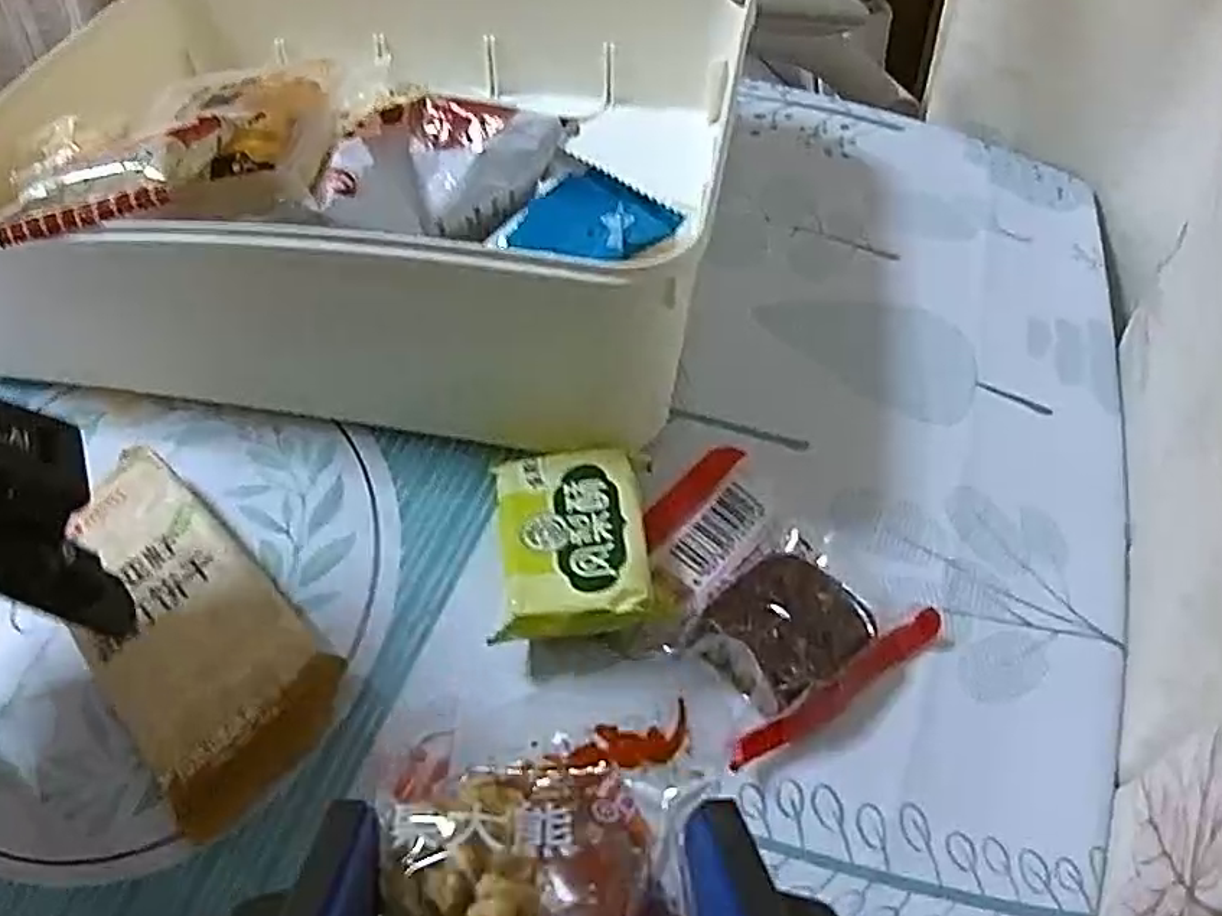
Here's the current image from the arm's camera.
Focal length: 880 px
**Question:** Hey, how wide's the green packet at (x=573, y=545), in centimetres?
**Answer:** 4.0 centimetres.

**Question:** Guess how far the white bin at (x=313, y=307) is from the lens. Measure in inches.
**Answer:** 9.2 inches.

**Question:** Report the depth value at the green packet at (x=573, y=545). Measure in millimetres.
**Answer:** 240 millimetres.

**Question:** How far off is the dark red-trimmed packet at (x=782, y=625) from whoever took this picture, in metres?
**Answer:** 0.224 metres.

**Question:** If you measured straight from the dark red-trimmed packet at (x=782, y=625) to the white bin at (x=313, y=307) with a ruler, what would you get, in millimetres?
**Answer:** 154 millimetres.

